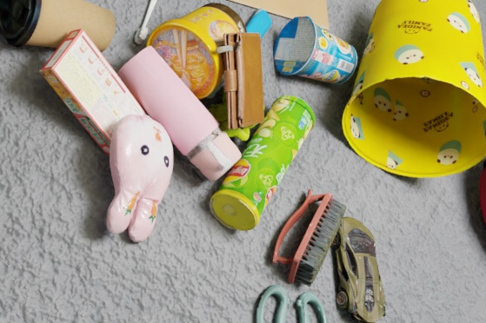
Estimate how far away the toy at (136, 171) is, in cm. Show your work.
Edges: (143, 114), (137, 242)
True size across the line of sight ~ 16.3 cm
Size in pixels = sqrt((143 - 137)**2 + (242 - 114)**2) = 128 px
Focal length ~ 800 px
Distance from the camera = focal length * true size / size in pixels = 800 * 16.3 / 128 = 101.9 cm
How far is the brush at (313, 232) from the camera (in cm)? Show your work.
Edges: (331, 193), (288, 282)
True size across the line of sight ~ 13.9 cm
Size in pixels = sqrt((331 - 288)**2 + (282 - 193)**2) = 99 px
Distance from the camera = focal length * true size / size in pixels = 800 * 13.9 / 99 = 112.3 cm
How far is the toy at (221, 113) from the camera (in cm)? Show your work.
Edges: (209, 100), (249, 139)
True size across the line of sight ~ 8.2 cm
Size in pixels = sqrt((249 - 209)**2 + (139 - 100)**2) = 56 px
Distance from the camera = focal length * true size / size in pixels = 800 * 8.2 / 56 = 117.1 cm
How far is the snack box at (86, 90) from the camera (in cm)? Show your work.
Edges: (74, 30), (142, 114)
True size across the line of sight ~ 13.9 cm
Size in pixels = sqrt((142 - 74)**2 + (114 - 30)**2) = 108 px
Distance from the camera = focal length * true size / size in pixels = 800 * 13.9 / 108 = 103.0 cm
